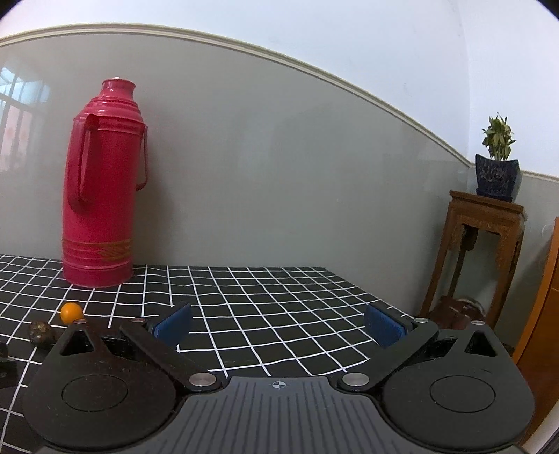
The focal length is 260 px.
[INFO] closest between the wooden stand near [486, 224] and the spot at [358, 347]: spot at [358, 347]
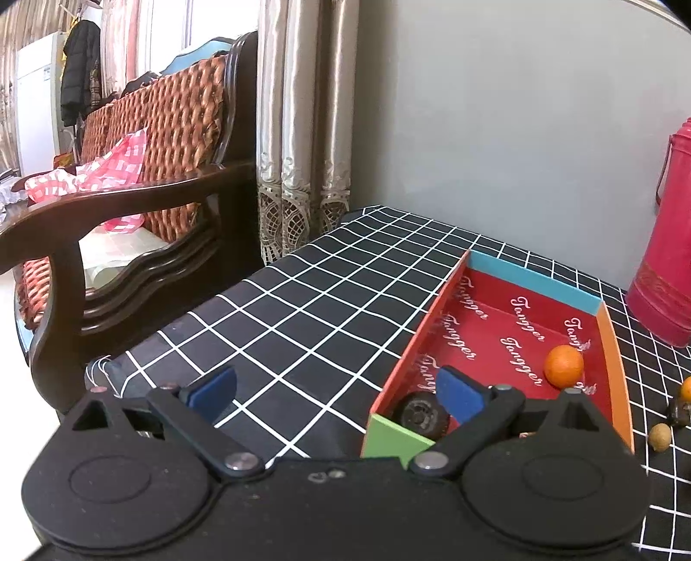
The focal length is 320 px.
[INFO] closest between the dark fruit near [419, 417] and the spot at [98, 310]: dark fruit near [419, 417]
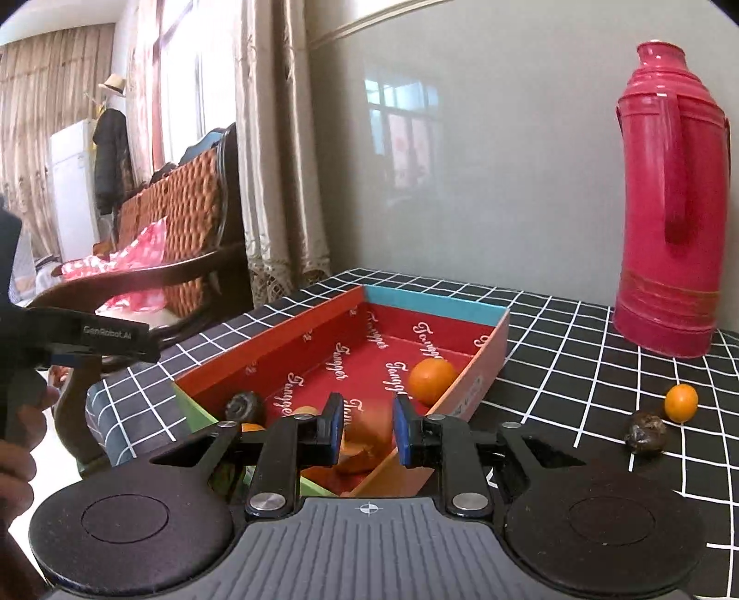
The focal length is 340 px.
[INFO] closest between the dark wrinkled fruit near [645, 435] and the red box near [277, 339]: dark wrinkled fruit
